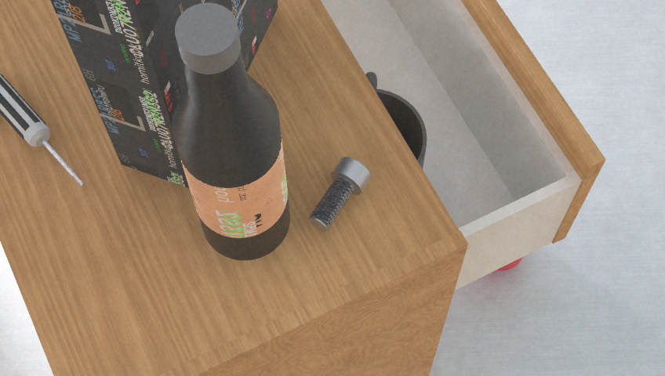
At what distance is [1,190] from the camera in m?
0.718

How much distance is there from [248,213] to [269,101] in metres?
0.084

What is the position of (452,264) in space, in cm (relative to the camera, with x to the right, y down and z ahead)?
(8.3, 5.3, 72.1)

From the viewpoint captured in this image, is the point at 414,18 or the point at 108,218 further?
the point at 414,18

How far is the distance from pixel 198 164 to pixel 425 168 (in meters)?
0.363

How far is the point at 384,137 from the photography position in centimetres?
73.3

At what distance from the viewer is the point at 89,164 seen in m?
0.726

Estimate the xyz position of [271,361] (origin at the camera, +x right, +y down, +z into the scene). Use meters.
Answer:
(-0.042, 0.119, 0.715)

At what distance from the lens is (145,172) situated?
721 mm

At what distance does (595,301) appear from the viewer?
120.6cm

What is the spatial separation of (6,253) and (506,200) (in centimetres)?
41.3

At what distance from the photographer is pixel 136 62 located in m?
0.574

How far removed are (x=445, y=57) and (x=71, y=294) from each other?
0.386 metres

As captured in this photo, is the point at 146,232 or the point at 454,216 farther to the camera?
the point at 454,216

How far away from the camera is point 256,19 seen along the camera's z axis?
735 millimetres

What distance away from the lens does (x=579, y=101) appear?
1317 millimetres

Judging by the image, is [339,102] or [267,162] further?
[339,102]
